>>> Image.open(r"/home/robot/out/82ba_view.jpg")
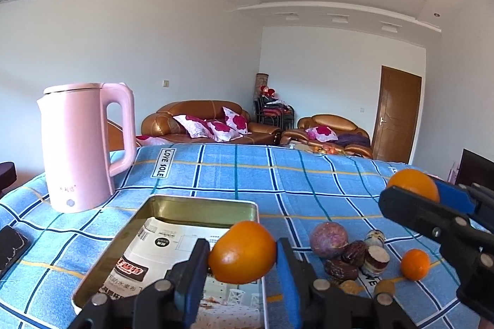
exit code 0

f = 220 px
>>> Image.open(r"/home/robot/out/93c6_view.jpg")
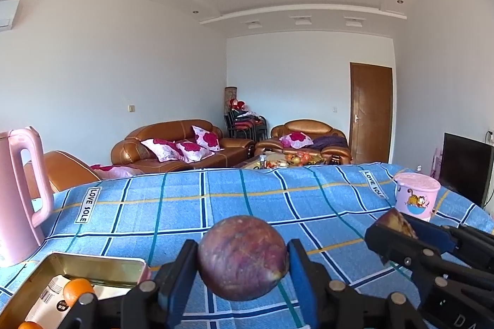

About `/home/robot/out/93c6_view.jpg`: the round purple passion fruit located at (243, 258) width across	4.5 centimetres
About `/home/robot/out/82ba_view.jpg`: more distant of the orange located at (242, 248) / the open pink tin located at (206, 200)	the open pink tin
